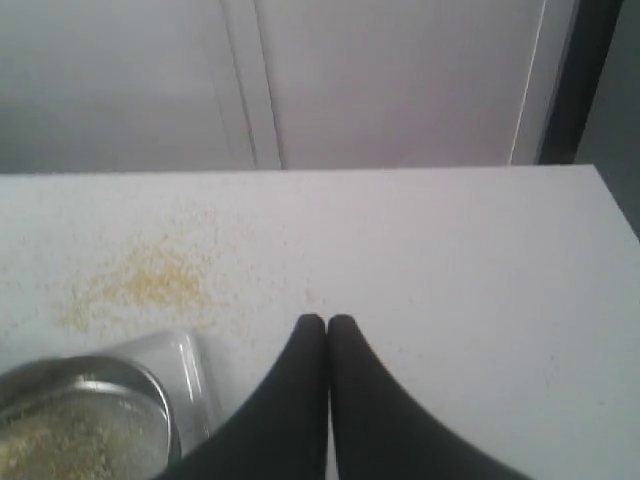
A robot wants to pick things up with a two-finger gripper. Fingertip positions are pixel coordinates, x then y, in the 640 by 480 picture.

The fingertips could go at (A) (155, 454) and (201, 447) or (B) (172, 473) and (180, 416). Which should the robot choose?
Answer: A

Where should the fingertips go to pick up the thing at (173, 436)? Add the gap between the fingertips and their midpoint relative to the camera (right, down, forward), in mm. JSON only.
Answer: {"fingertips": [[153, 455], [198, 428]], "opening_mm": 37, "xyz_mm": [-113, 178, 397]}

